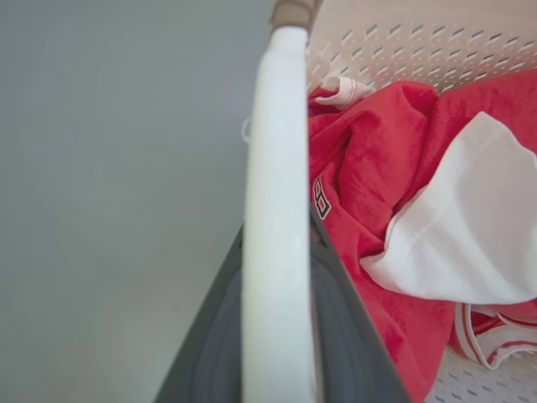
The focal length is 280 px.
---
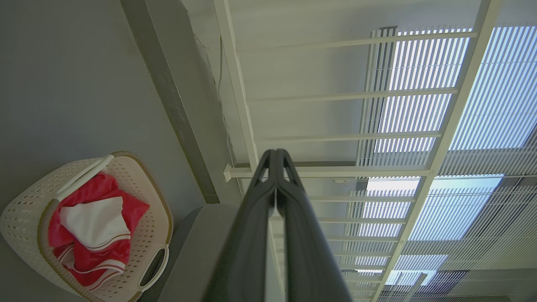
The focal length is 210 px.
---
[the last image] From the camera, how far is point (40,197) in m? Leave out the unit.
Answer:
0.291
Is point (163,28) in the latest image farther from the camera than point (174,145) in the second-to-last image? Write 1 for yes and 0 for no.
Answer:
1
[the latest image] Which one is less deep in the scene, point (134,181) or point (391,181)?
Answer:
point (134,181)
